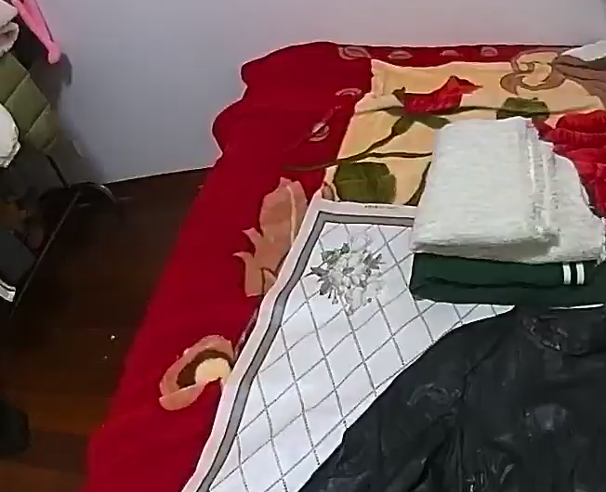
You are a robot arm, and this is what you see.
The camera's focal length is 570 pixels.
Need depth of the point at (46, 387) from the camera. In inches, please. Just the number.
65.9
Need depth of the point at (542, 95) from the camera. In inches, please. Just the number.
48.6
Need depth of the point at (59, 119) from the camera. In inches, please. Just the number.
80.4
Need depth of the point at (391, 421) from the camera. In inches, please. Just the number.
30.2
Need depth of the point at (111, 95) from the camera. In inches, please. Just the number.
75.2
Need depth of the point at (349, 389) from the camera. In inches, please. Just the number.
32.6
